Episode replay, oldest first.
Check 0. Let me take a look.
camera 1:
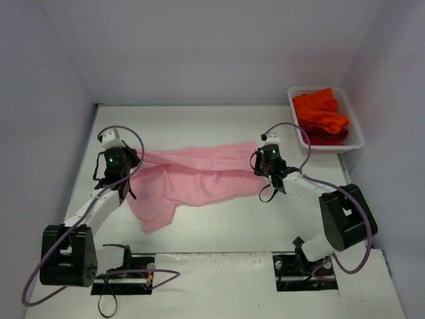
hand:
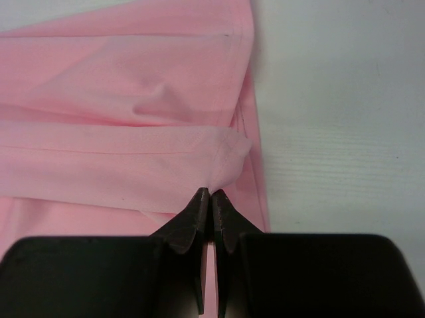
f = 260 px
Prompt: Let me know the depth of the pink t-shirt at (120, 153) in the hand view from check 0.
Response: 19.6 cm

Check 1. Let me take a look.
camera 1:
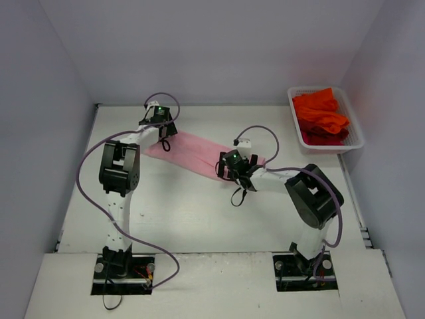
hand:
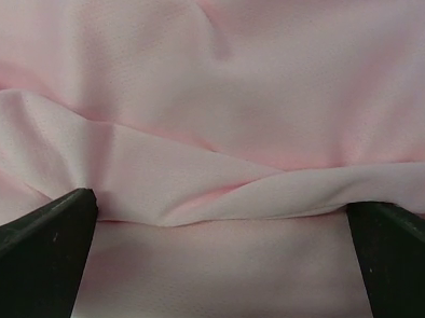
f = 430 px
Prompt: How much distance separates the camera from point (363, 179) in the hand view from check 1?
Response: 13.8 cm

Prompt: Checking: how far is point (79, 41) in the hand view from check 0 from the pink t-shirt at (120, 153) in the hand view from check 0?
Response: 10.4 cm

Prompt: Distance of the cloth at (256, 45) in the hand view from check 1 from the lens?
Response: 15.2 cm

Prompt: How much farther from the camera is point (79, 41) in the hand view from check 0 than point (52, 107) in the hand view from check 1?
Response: 5.9 cm

